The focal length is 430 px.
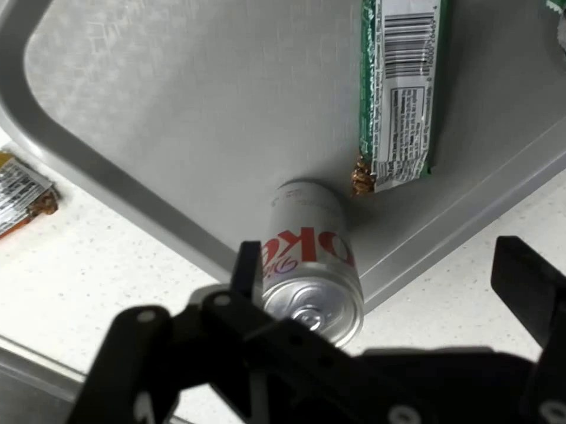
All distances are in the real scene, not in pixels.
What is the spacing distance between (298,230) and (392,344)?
0.631 ft

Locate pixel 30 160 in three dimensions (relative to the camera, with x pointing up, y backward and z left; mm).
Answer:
(34, -290, 167)

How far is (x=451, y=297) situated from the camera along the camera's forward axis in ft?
1.119

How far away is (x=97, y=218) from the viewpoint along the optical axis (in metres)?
0.313

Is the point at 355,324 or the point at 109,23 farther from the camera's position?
the point at 109,23

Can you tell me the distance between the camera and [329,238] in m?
0.228

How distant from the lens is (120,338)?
0.325 feet

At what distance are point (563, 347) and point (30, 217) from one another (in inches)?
11.95

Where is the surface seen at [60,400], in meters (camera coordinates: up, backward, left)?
(-0.183, -0.426, 0.215)

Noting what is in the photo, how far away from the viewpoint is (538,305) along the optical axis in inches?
4.93

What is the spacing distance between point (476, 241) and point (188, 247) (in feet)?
0.685

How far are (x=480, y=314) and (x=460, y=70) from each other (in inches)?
7.96

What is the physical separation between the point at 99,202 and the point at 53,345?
0.156m

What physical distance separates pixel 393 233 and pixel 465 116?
0.093 meters

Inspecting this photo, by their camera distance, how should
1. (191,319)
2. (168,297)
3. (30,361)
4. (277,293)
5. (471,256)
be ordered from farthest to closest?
1. (30,361)
2. (168,297)
3. (471,256)
4. (277,293)
5. (191,319)

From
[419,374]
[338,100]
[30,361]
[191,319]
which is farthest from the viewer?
[30,361]

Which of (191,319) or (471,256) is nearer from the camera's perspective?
(191,319)

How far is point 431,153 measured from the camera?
0.277m

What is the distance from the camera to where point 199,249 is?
0.306m

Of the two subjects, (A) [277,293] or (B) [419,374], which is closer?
(B) [419,374]

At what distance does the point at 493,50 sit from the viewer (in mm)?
244

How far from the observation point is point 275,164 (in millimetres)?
283

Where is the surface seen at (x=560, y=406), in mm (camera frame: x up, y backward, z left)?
(-32, -69, -45)
